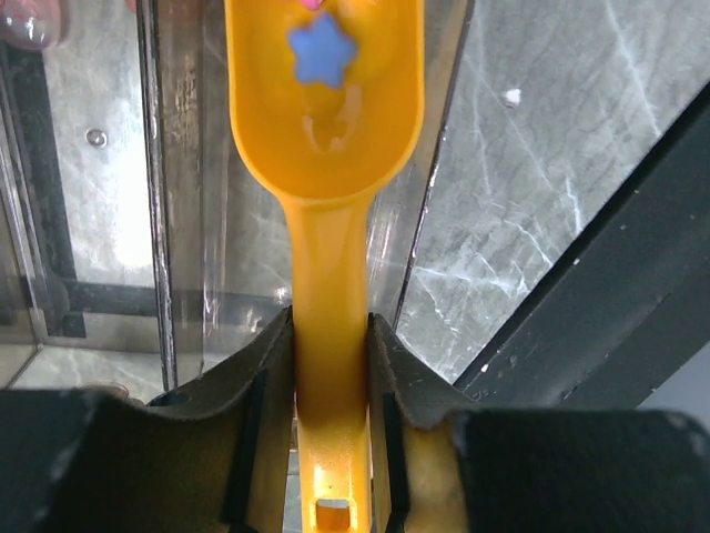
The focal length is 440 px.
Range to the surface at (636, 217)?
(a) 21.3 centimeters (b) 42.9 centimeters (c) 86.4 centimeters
a
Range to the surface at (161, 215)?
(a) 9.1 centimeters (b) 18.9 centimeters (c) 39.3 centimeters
b
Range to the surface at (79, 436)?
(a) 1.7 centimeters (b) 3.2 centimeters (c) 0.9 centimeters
b
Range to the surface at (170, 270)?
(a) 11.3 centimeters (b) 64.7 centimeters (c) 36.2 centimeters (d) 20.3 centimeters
d
